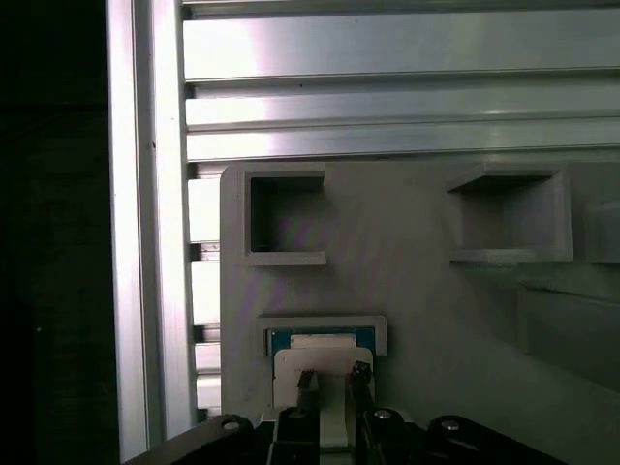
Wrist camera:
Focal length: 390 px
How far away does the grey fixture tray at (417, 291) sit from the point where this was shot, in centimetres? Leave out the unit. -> 18.2
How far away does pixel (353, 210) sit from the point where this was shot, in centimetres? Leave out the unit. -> 18.3
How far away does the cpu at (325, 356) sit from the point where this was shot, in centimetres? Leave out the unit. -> 16.2
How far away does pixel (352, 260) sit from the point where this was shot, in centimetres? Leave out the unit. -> 18.2
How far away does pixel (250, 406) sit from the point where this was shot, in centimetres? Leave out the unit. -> 17.8
